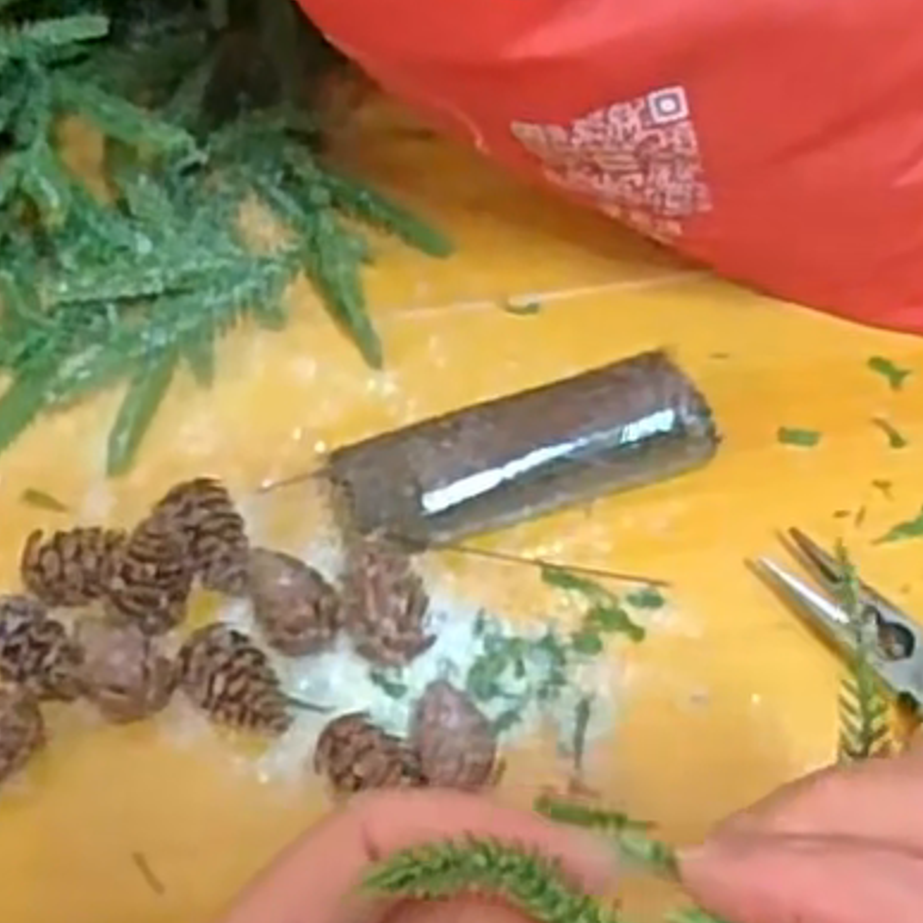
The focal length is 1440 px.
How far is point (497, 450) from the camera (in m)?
0.418
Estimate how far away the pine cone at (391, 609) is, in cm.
40.2
